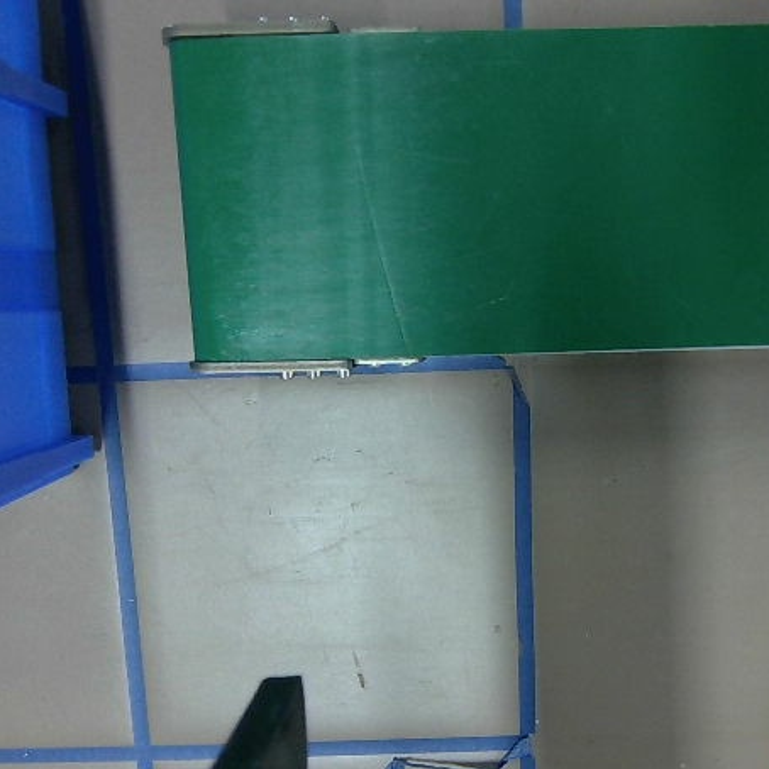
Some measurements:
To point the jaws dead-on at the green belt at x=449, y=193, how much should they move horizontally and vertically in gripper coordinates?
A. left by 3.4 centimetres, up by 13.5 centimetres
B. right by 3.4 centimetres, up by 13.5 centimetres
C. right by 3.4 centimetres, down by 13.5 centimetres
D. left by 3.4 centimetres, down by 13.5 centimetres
A.
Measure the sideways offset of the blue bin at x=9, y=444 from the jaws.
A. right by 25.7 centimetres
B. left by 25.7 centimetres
B.
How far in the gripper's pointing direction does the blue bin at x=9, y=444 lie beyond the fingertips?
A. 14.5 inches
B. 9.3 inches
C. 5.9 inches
B.
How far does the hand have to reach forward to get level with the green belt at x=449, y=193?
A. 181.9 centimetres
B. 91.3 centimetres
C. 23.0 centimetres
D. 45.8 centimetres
C.
